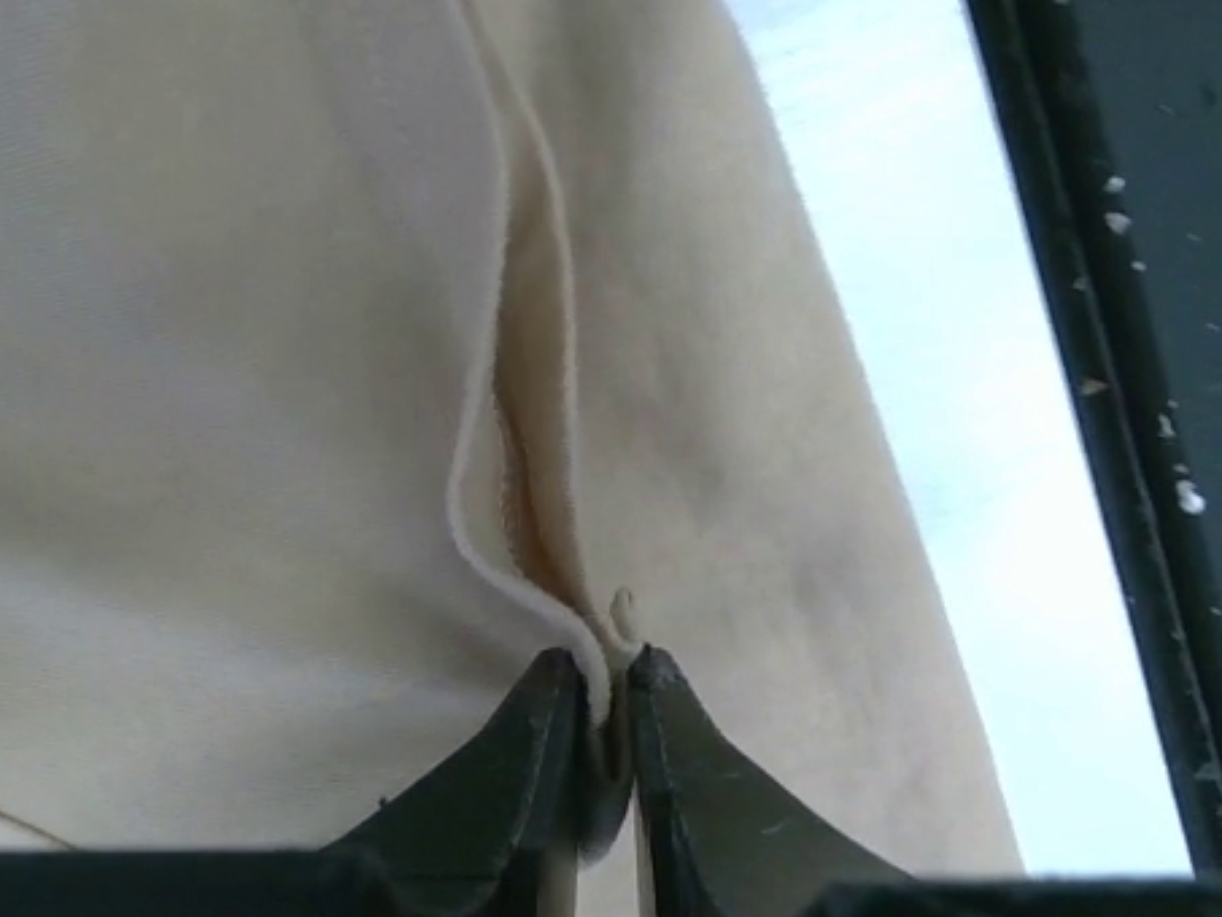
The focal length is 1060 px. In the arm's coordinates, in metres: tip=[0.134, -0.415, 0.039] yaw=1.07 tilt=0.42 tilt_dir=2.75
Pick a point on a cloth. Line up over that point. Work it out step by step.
Cloth: pixel (265, 298)
Spot straight below the gripper: (611, 619)
Error right in the image ≈ -0.048 m
Error up in the image ≈ 0.049 m
Image right, in the arm's axes = (cos(yaw), sin(yaw)) = (cos(1.07), sin(1.07)) = (0.480, 0.877)
Image up, in the arm's axes = (-sin(yaw), cos(yaw)) = (-0.877, 0.480)
Move = error right × image right + error up × image up = -0.048 × (0.480, 0.877) + 0.049 × (-0.877, 0.480) = (-0.066, -0.019) m
New position = tip + move = (0.134, -0.415) + (-0.066, -0.019) = (0.068, -0.434) m
Distance to move = √((-0.066)² + (-0.019)²) = 0.069 m
Lined up to begin with (within 0.02 m)? 0.069 ≥ 0.02, so no
